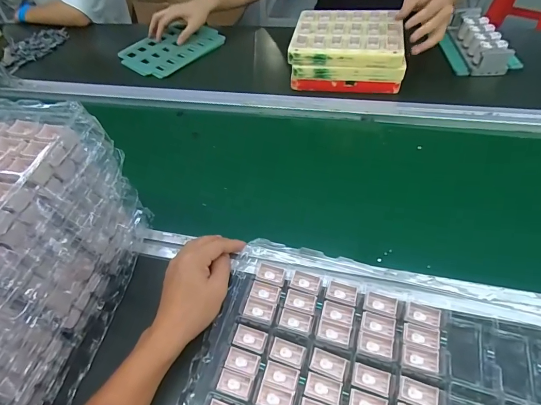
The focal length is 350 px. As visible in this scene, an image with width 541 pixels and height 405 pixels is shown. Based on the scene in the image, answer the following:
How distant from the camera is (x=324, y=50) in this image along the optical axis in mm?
643

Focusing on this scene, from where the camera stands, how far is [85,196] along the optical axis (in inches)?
13.91

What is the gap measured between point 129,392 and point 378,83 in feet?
2.038

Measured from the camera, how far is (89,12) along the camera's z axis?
94.3 cm

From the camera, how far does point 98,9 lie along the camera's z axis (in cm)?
99.9

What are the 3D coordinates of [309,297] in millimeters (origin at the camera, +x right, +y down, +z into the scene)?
(44, 109, 412)

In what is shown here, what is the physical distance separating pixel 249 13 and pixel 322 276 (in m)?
2.228

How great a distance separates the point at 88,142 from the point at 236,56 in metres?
0.700

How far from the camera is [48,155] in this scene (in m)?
0.309

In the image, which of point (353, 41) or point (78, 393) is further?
point (353, 41)

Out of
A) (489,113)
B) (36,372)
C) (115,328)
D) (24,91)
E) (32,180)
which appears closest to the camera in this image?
(32,180)

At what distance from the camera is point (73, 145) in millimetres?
336

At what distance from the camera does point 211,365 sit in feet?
1.146

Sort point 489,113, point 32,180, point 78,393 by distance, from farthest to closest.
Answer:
point 489,113 > point 78,393 > point 32,180

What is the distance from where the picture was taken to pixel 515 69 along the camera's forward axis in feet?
2.263

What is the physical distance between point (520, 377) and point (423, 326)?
9.3 centimetres

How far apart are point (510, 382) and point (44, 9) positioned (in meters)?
1.287

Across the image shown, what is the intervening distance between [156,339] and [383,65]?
1.865 feet

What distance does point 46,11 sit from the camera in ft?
3.129

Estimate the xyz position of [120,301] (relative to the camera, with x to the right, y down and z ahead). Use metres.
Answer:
(-0.187, 0.123, 0.421)

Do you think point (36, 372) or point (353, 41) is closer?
point (36, 372)

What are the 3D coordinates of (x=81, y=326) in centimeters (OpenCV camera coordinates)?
(-21.2, 14.0, 37.7)
